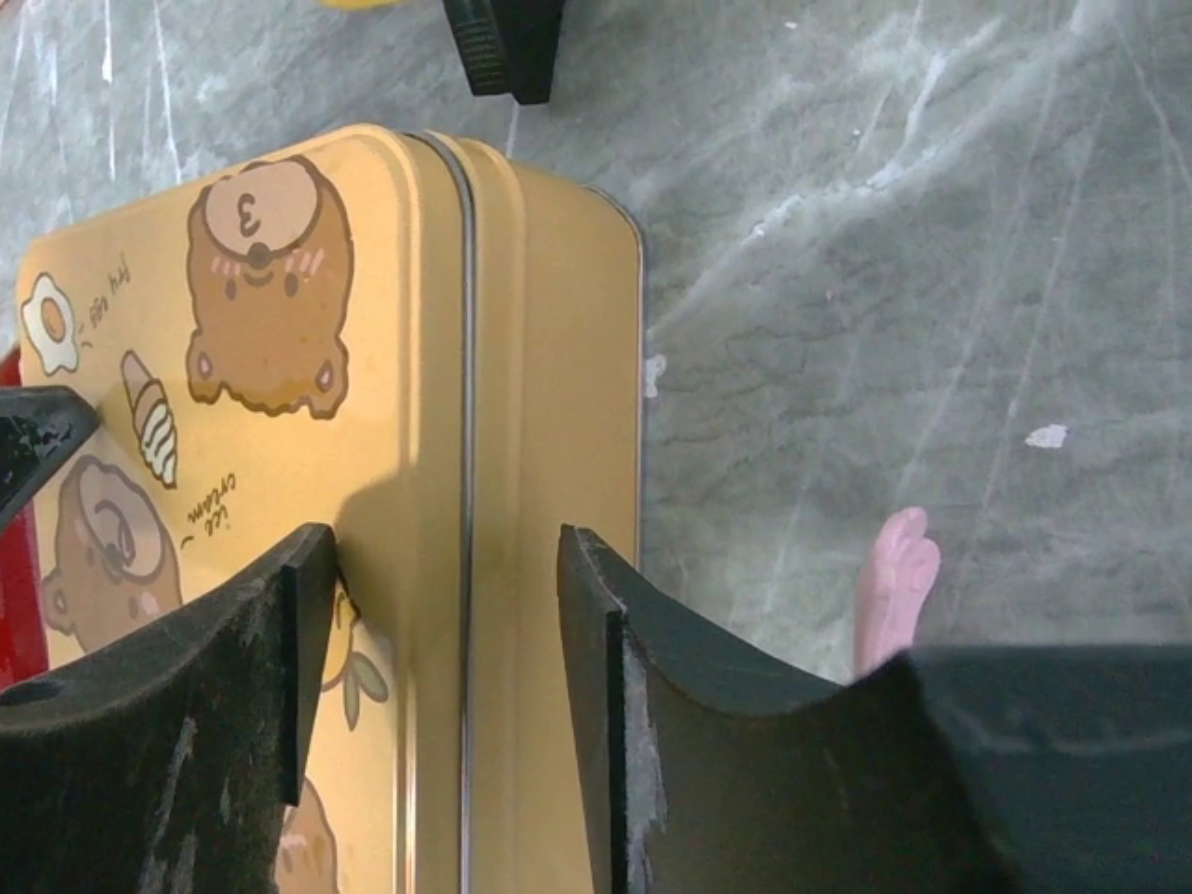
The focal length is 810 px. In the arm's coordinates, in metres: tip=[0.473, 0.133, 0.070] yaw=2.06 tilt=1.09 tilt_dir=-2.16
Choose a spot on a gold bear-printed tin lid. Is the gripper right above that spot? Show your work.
Gold bear-printed tin lid: at (241, 308)
Where the gripper would land: (447, 545)
Gap right in the image ≈ -0.047 m
Gap up in the image ≈ 0.049 m
Image right, in the arm's axes = (cos(yaw), sin(yaw)) = (cos(2.06), sin(2.06)) = (-0.470, 0.883)
Image up, in the arm's axes = (-sin(yaw), cos(yaw)) = (-0.883, -0.470)
Move = gap right × image right + gap up × image up = -0.047 × (-0.470, 0.883) + 0.049 × (-0.883, -0.470) = (-0.021, -0.065) m
New position = tip + move = (0.473, 0.133) + (-0.021, -0.065) = (0.452, 0.068) m
Length of the move = √((-0.021)² + (-0.065)²) = 0.068 m
Lined up (within 0.02 m)? 0.068 ≥ 0.02, so no
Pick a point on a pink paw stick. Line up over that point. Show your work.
Pink paw stick: at (900, 572)
Where the gripper would land: (447, 545)
Gap right in the image ≈ 0.065 m
Gap up in the image ≈ -0.004 m
Image right, in the arm's axes = (cos(yaw), sin(yaw)) = (cos(2.06), sin(2.06)) = (-0.470, 0.883)
Image up, in the arm's axes = (-sin(yaw), cos(yaw)) = (-0.883, -0.470)
Move = gap right × image right + gap up × image up = 0.065 × (-0.470, 0.883) + (-0.004) × (-0.883, -0.470) = (-0.027, 0.059) m
New position = tip + move = (0.473, 0.133) + (-0.027, 0.059) = (0.446, 0.192) m
Length of the move = √((-0.027)² + 0.059²) = 0.065 m
Lined up already (within 0.02 m)? 0.065 ≥ 0.02, so no
